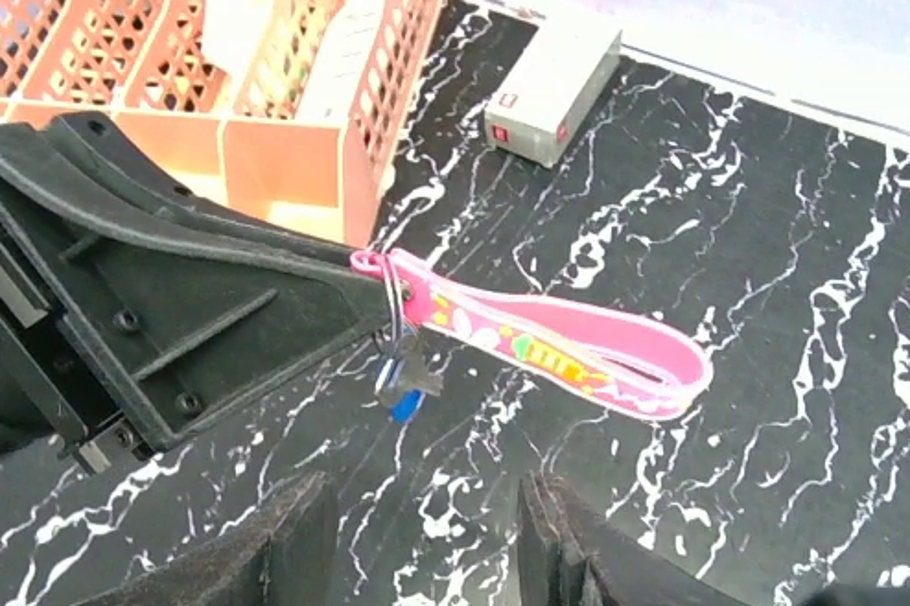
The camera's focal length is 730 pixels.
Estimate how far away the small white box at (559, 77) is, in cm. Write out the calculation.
Physical size ≈ 11.9 cm
Edges: (511, 150), (599, 18)
Apparent size = sqrt((599 - 511)^2 + (150 - 18)^2) = 159 px
Depth = focal length * physical size / apparent size = 730 * 11.9 / 159 = 54.6 cm
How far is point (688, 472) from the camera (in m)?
0.43
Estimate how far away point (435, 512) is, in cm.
44.1
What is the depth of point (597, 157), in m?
0.53
